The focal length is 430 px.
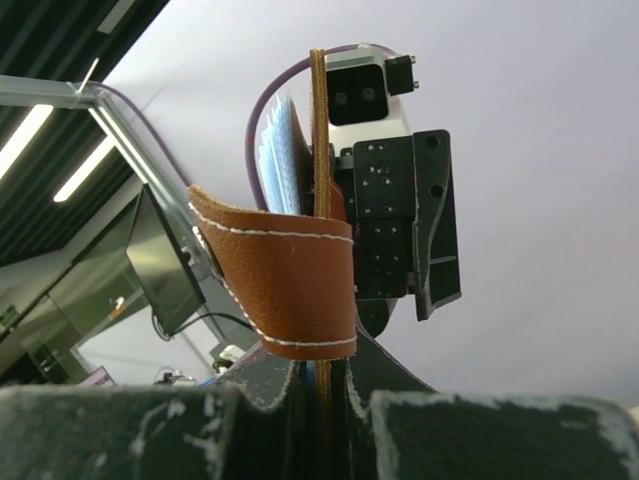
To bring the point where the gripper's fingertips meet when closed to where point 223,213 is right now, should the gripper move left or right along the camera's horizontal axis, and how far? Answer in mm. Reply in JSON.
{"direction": "left", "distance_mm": 19}

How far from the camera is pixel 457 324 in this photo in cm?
70.4

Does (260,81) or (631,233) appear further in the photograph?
(260,81)

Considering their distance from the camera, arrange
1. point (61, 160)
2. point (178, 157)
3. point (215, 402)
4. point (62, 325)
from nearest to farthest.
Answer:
point (215, 402) → point (178, 157) → point (61, 160) → point (62, 325)

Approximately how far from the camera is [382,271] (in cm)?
25.3

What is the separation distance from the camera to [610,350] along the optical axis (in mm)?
632

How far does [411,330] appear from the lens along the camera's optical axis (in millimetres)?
733

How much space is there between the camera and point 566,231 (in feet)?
2.02

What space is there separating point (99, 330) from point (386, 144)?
3.95 metres

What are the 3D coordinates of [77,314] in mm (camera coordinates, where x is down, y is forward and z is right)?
(733, 4313, -2379)

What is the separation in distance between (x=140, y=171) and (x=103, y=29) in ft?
6.82

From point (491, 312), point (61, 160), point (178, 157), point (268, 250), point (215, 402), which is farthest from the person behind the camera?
point (61, 160)

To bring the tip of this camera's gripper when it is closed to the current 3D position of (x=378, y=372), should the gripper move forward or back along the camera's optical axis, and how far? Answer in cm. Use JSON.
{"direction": "back", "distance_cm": 6.7}

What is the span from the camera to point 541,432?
30 mm

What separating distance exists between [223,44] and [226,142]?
157 millimetres

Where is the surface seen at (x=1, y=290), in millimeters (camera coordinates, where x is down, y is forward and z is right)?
(461, 4016, -2900)

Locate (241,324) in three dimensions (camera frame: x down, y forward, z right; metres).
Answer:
(0.156, 0.804, -0.144)

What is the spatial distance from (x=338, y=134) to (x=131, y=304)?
381.3 cm

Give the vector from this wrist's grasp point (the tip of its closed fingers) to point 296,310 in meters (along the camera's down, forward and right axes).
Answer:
(-0.008, -0.067, -0.006)

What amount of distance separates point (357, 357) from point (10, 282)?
4928mm

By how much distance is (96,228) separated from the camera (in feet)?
14.44

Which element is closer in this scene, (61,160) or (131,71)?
(131,71)

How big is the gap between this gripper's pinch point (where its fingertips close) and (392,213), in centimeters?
11.4

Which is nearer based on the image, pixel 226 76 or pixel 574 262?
pixel 574 262

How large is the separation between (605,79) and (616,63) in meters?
0.02

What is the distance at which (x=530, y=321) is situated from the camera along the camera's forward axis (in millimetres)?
663

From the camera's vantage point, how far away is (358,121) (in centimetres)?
29.2
